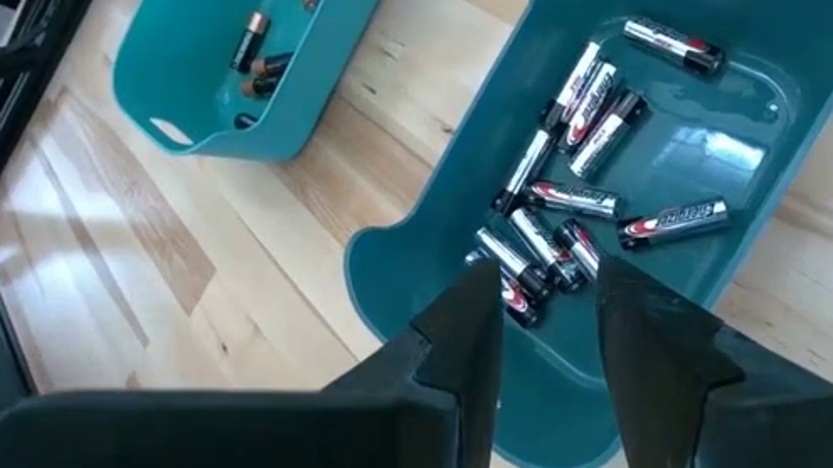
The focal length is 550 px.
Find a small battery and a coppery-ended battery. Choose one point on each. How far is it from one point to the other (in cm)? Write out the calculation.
Small battery: at (690, 219), depth ≈ 24.1 cm
Coppery-ended battery: at (253, 36), depth ≈ 42.4 cm
Difference across the image ≈ 30.6 cm
Depth difference = 42.4 − 24.1 = 18.3 cm
Distance = √(difference across the image² + depth difference²) = √(30.6² + 18.3²) = 35.7 cm
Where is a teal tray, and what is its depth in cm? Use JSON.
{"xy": [180, 100], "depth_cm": 41.3}
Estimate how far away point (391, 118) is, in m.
0.355
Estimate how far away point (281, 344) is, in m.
0.364
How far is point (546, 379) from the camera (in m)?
0.254
